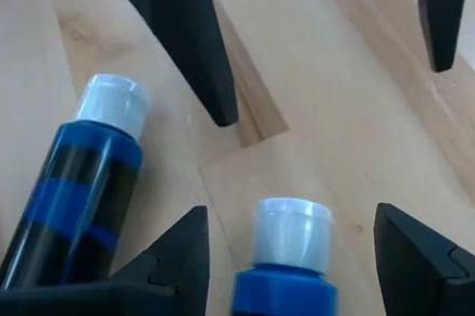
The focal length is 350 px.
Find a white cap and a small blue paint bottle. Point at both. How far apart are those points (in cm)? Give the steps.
White cap: pixel (291, 219), depth ≈ 11.4 cm
Small blue paint bottle: pixel (60, 252), depth ≈ 11.6 cm
Offset across the image ≈ 7.7 cm
Depth offset = 11.6 − 11.4 = 0.2 cm
Straight-line distance = √(offset across the image² + depth offset²) = √(7.7² + 0.2²) = 7.7 cm
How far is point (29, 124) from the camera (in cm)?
16.9
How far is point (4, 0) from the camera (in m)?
0.205
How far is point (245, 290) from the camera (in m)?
0.105
